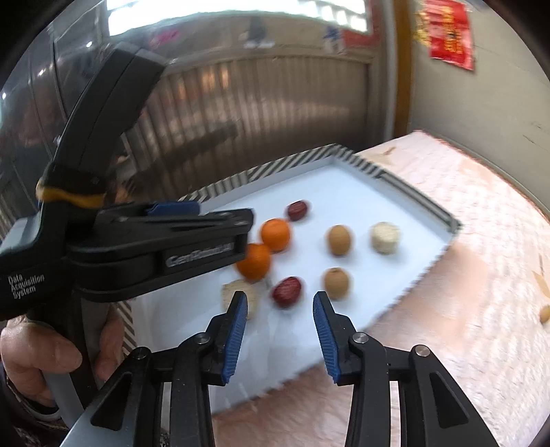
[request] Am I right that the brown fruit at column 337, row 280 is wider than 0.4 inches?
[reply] yes
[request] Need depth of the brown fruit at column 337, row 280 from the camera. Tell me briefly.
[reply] 6.1 inches from the camera.
